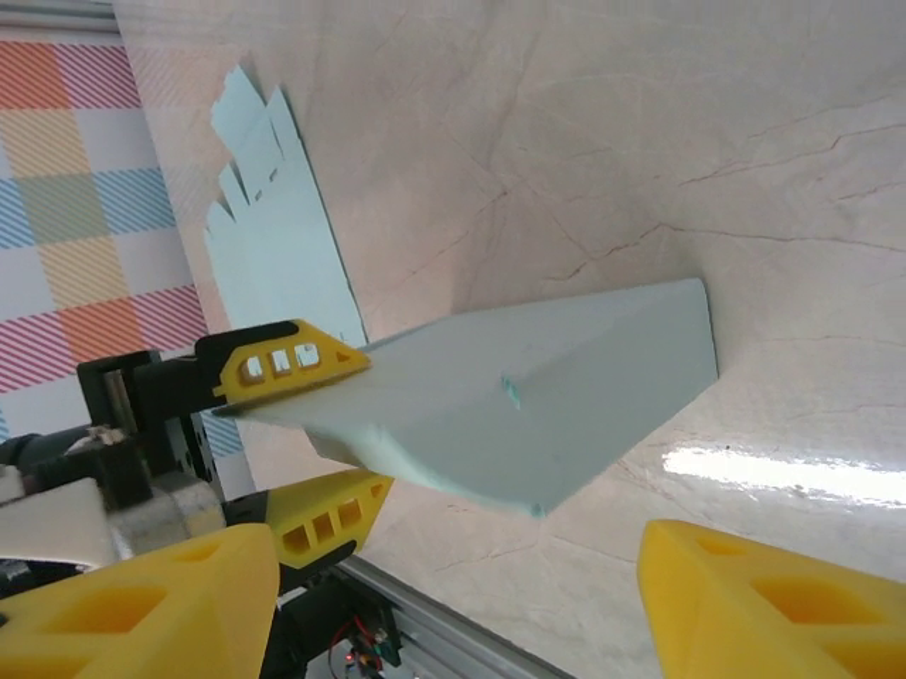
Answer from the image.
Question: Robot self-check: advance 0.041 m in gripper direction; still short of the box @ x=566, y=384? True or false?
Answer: True

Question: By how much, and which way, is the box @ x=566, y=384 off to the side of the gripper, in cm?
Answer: 3.1 cm right

